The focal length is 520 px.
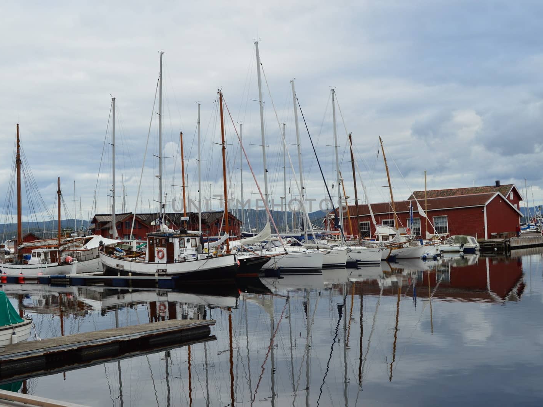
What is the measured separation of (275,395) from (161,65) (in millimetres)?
32690

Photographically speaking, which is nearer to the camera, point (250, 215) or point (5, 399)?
point (5, 399)

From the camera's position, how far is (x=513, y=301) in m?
21.7

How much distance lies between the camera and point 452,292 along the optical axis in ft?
81.6

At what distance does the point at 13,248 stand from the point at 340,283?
1963 inches

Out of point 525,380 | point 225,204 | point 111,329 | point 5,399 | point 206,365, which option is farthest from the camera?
point 225,204

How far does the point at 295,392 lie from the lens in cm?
1087

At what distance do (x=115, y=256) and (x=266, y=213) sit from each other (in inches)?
435

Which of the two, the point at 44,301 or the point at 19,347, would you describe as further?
the point at 44,301

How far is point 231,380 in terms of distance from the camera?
1182cm

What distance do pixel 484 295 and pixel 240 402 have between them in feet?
54.2

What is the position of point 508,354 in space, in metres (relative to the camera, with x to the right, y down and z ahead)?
(5.89, 3.77, 13.16)

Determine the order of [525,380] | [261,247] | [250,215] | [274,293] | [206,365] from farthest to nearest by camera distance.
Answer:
[250,215] → [261,247] → [274,293] → [206,365] → [525,380]

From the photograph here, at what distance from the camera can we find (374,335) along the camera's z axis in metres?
15.7

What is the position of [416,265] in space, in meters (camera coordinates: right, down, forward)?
(11.76, 5.06, 42.87)

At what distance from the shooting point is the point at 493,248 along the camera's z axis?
5885 centimetres

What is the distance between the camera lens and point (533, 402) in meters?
9.90

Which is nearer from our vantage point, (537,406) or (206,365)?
(537,406)

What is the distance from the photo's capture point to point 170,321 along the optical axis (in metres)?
16.7

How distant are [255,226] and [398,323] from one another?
58.6 meters

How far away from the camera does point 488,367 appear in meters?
12.2

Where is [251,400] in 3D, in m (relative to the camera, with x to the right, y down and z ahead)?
(-0.40, 3.95, 10.46)

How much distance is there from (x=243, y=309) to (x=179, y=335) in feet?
19.8
